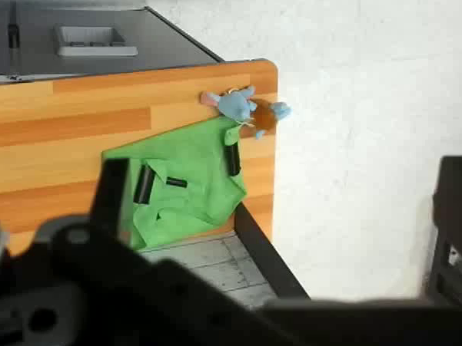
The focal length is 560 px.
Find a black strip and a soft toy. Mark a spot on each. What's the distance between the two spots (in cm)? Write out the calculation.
Black strip: pixel (144, 182), depth ≈ 72.8 cm
Soft toy: pixel (257, 113), depth ≈ 73.7 cm
Offset in the image plane ≈ 17.2 cm
Depth offset = 73.7 − 72.8 = 0.9 cm
Straight-line distance = √(offset in the image plane² + depth offset²) = √(17.2² + 0.9²) = 17.2 cm
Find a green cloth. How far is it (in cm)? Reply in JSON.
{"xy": [182, 152], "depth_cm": 73.3}
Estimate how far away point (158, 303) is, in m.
0.086
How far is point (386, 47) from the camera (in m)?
1.432
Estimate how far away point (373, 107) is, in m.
1.481
